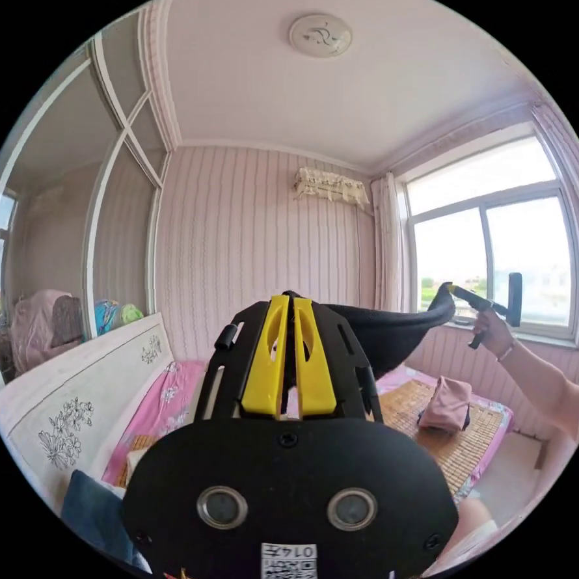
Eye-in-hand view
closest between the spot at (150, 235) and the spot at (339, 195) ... The spot at (150, 235).
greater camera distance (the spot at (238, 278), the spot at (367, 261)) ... The spot at (367, 261).
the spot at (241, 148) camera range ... 213 centimetres.
